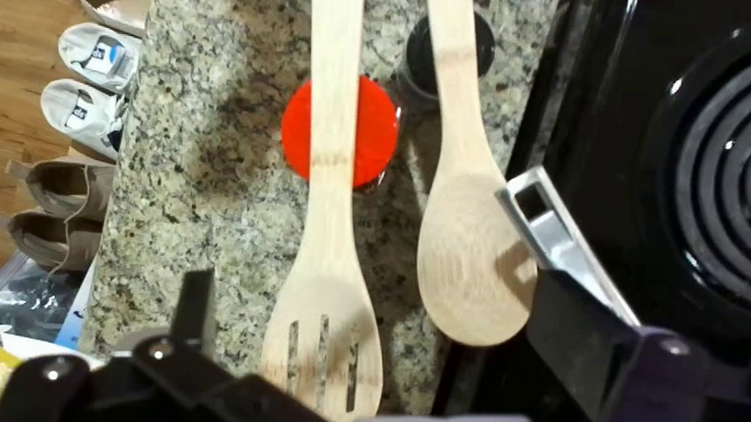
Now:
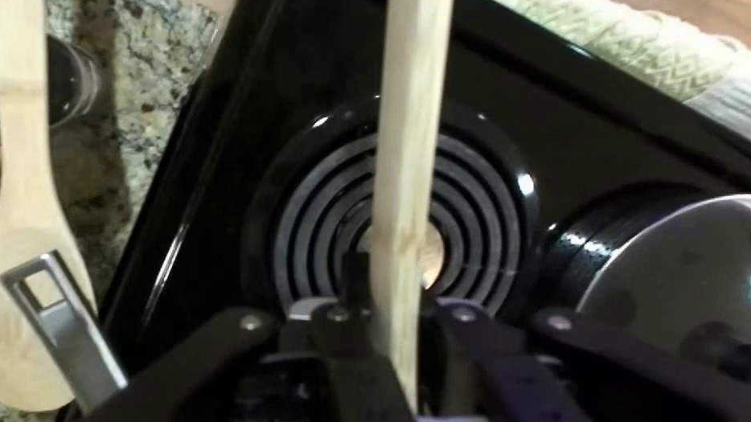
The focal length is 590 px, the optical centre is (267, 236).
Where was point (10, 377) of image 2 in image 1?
[455, 314]
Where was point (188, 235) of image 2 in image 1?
[577, 187]
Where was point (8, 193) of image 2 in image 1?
[449, 145]
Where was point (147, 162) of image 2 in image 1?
[505, 137]
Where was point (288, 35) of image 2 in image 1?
out of view
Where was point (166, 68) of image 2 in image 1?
[516, 47]
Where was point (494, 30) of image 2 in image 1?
out of view
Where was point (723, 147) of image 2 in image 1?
out of view
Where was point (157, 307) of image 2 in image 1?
hidden
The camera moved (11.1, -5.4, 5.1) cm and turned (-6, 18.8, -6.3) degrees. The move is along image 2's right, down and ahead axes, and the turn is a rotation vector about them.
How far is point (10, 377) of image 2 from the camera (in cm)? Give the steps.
Match in image 1: (455, 314)
Lens distortion: small
Corrected for the turn = (455, 314) rotated by (6, -18.8, 6.3) degrees = (249, 258)
Shift in x = 249 − 10 = 239 px
Pixels from centre = 249 − 267 = -18 px
Depth = (focal length × move right − pixels from centre × move ahead) ÷ shift = (590 × 11.1 − (-18) × 5.1) ÷ 239 = (6549 − (-91.8)) ÷ 239 = 6640.8 ÷ 239 = 27.8 cm
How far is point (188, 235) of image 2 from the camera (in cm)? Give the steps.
Match in image 1: (577, 187)
Lens distortion: small
Corrected for the turn = (577, 187) rotated by (6, -18.8, 6.3) degrees = (368, 153)
Shift in x = 368 − 188 = 180 px
Pixels from centre = 368 − 267 = 101 px
Depth = (focal length × move right − pixels from centre × move ahead) ÷ shift = (590 × 11.1 − 101 × 5.1) ÷ 180 = (6549 − 515.1) ÷ 180 = 6033.9 ÷ 180 = 33.5 cm
